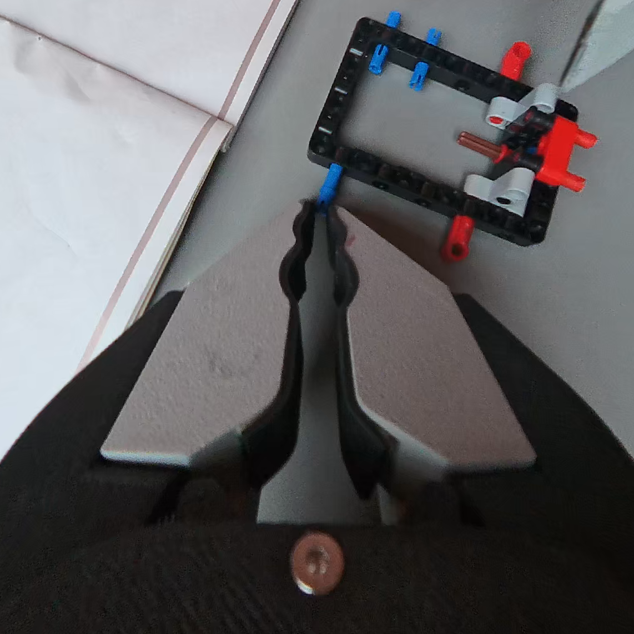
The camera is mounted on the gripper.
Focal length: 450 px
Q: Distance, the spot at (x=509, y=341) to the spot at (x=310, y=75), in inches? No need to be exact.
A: about 5 inches
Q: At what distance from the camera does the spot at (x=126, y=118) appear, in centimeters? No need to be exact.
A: about 13 centimeters
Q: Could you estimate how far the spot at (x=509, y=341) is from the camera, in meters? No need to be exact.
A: about 0.09 meters
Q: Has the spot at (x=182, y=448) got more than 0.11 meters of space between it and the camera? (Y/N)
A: N
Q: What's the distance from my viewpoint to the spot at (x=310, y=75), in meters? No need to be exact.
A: about 0.15 meters
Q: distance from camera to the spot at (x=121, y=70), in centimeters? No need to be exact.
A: about 14 centimeters
